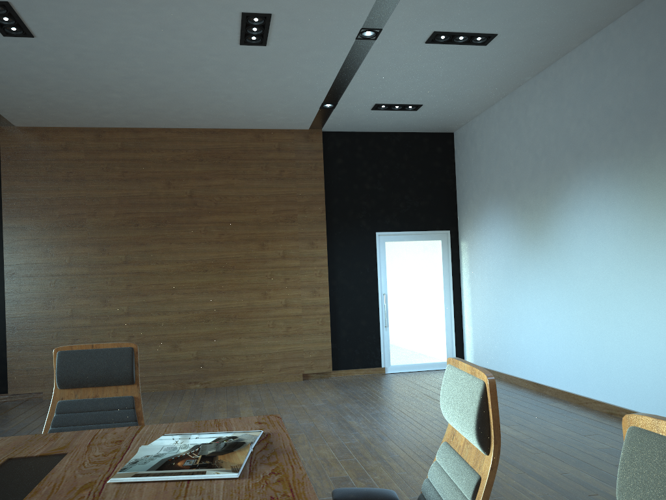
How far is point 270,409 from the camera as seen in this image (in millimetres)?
6506

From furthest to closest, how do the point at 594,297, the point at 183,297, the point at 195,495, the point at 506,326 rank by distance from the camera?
the point at 183,297, the point at 506,326, the point at 594,297, the point at 195,495

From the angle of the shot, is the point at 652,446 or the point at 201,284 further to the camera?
the point at 201,284

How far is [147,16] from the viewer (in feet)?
16.1

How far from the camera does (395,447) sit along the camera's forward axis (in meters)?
4.78

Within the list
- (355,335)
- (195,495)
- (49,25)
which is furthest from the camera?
(355,335)

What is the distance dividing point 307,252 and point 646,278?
4678 millimetres

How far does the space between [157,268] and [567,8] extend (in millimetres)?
5913

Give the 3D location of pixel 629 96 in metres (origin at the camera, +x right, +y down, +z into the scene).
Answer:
(2.68, -1.63, 5.21)

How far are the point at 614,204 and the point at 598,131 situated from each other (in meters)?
0.77

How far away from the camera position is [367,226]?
28.9 feet

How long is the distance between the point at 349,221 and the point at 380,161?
1.05 meters

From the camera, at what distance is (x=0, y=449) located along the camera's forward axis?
7.07 ft

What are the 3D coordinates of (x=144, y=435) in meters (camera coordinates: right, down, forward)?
(-0.75, 0.63, 2.28)

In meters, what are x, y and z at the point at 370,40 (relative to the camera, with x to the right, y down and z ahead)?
(0.36, -2.28, 5.58)

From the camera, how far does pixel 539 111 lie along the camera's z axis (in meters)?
6.67

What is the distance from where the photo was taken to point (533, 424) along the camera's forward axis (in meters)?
5.36

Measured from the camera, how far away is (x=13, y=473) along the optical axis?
6.10ft

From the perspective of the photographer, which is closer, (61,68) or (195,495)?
(195,495)

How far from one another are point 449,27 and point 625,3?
59.2 inches

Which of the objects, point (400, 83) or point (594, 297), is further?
point (400, 83)

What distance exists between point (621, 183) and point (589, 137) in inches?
27.4

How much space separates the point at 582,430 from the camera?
508 centimetres
